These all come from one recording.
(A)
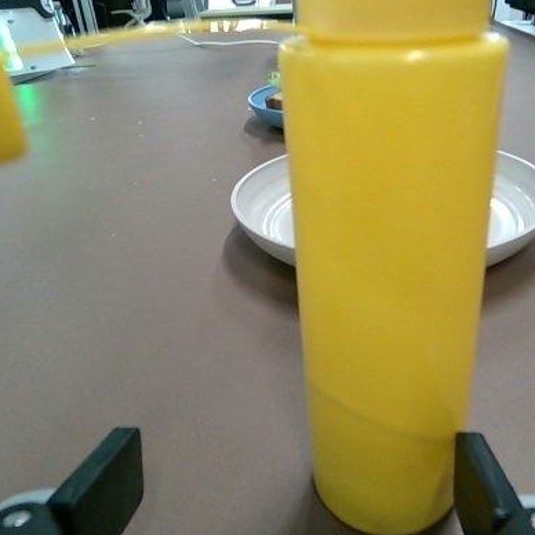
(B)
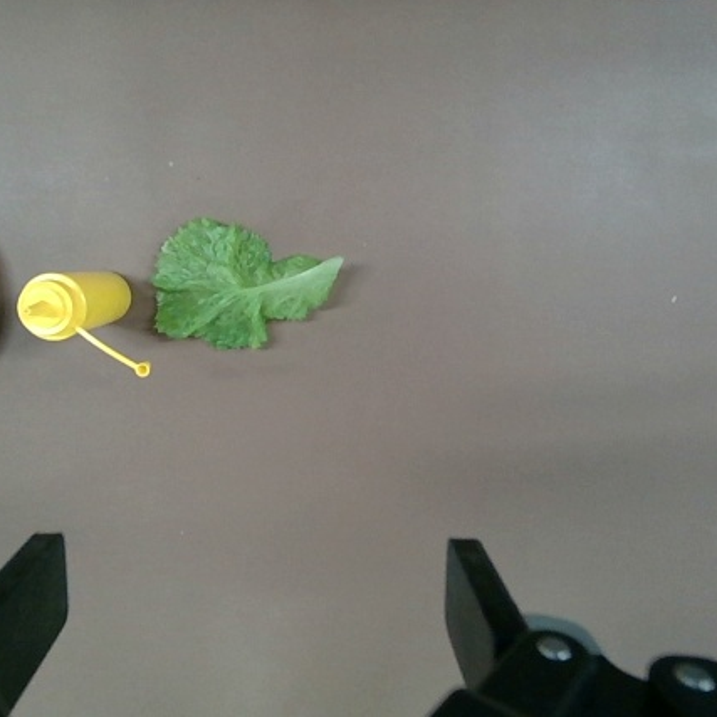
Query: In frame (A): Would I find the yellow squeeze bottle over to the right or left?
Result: right
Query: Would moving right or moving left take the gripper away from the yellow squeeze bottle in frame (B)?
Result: right
